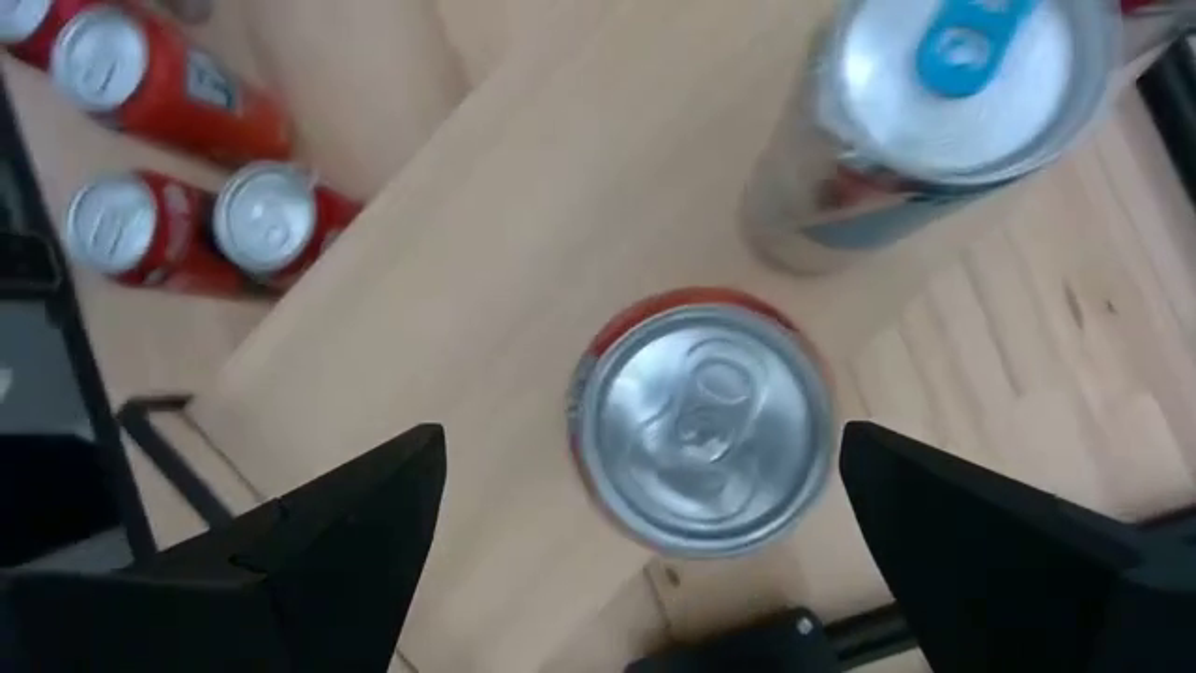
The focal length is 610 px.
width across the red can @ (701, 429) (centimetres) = 6
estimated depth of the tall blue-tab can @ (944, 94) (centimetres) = 11
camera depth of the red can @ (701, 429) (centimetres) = 13
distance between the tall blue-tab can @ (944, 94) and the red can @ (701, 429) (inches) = 3
